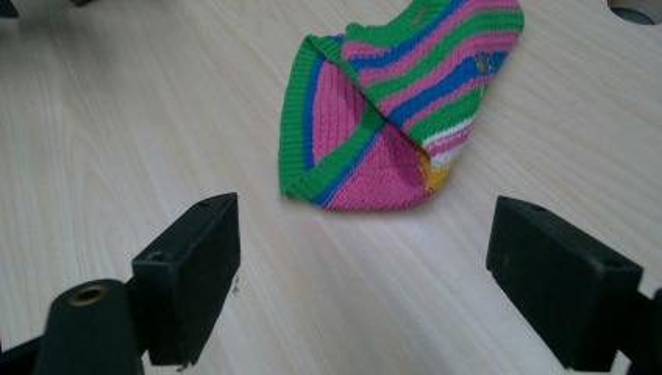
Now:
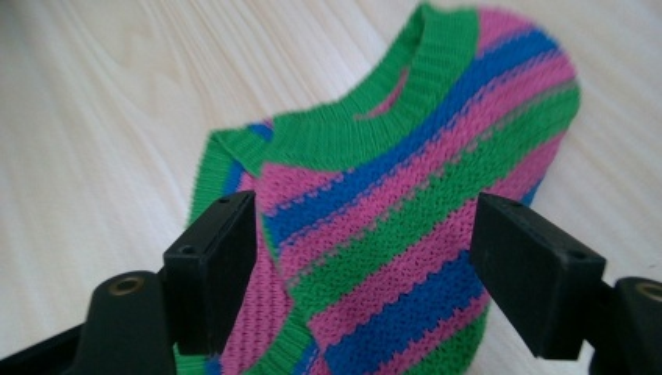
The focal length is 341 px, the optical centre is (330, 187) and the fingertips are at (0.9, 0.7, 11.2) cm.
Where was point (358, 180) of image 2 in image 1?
[400, 49]
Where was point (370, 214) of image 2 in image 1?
[409, 63]
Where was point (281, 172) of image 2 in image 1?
[356, 44]
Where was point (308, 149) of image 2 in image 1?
[368, 39]
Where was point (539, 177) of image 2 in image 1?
[503, 49]
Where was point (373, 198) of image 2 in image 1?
[410, 55]
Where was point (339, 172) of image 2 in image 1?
[389, 47]
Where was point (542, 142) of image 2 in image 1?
[503, 29]
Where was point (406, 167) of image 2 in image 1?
[429, 37]
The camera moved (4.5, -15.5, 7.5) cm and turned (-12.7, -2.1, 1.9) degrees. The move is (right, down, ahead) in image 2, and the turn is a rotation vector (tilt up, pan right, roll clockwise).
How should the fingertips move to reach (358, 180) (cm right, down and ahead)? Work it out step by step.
Match in image 1: (400, 49)
Lens distortion: small
With the camera's turn undone = (400, 49) rotated by (12.7, 2.1, -1.9) degrees = (417, -54)
Shift in y = -54 - 180 = -234 px
Pixels from centre = -54 - 187 = -241 px
Depth = (focal length * move down - pixels from centre * move ahead) / shift = (341 * (-15.5) - (-241) * 7.5) / (-234) = (-5285.5 - (-1807.5)) / (-234) = -3478 / (-234) = 14.9 cm
Right of the camera = (x - centre x) * depth / focal length = (358 - 330) * 14.9 / 341 = 1.2 cm
Down from the camera = (y - centre y) * depth / focal length = (180 - 187) * 14.9 / 341 = -0.3 cm
Offset = (right, down, depth) - fingertips = (1.2, -0.3, 14.9) - (0.9, 0.7, 11.2) = (0.3, -1.0, 3.7) cm
Is that point where the fingertips would close? no
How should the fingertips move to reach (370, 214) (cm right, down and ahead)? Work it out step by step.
Match in image 1: (409, 63)
Lens distortion: small
With the camera's turn undone = (409, 63) rotated by (12.7, 2.1, -1.9) degrees = (426, -37)
Shift in y = -37 - 214 = -251 px
Pixels from centre = -37 - 187 = -224 px
Depth = (focal length * move down - pixels from centre * move ahead) / shift = (341 * (-15.5) - (-224) * 7.5) / (-251) = (-5285.5 - (-1680)) / (-251) = -3605.5 / (-251) = 14.4 cm
Right of the camera = (x - centre x) * depth / focal length = (370 - 330) * 14.4 / 341 = 1.7 cm
Down from the camera = (y - centre y) * depth / focal length = (214 - 187) * 14.4 / 341 = 1.1 cm
Offset = (right, down, depth) - fingertips = (1.7, 1.1, 14.4) - (0.9, 0.7, 11.2) = (0.8, 0.4, 3.2) cm
Is that point where the fingertips would close? no
